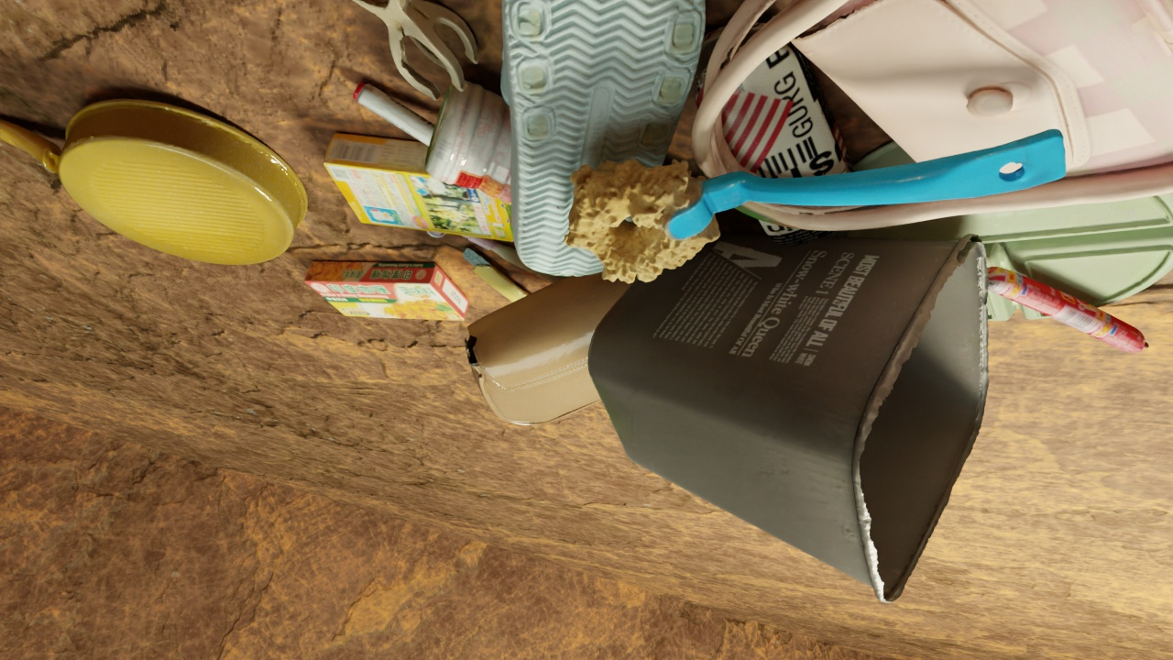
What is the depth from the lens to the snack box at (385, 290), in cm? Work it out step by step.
Edge pixels: (308, 286), (462, 292)
Physical size across the line of sight ≈ 16.1 cm
Size in pixels = sqrt((462 - 308)^2 + (292 - 286)^2) = 154 px
Focal length ≈ 840 px
Distance = focal length * physical size / size in pixels = 840 * 16.1 / 154 = 87.8 cm
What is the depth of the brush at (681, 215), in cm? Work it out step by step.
Edge pixels: (571, 212), (1058, 180)
Physical size across the line of sight ≈ 24.5 cm
Size in pixels = sqrt((1058 - 571)^2 + (212 - 180)^2) = 488 px
Distance = focal length * physical size / size in pixels = 840 * 24.5 / 488 = 42.2 cm
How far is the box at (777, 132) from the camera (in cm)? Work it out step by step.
Edge pixels: (753, 71), (821, 234)
Physical size across the line of sight ≈ 10.7 cm
Size in pixels = sqrt((821 - 753)^2 + (234 - 71)^2) = 177 px
Distance = focal length * physical size / size in pixels = 840 * 10.7 / 177 = 50.8 cm
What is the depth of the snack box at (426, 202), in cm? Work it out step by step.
Edge pixels: (334, 182), (509, 205)
Physical size across the line of sight ≈ 14.0 cm
Size in pixels = sqrt((509 - 334)^2 + (205 - 182)^2) = 177 px
Distance = focal length * physical size / size in pixels = 840 * 14.0 / 177 = 66.4 cm
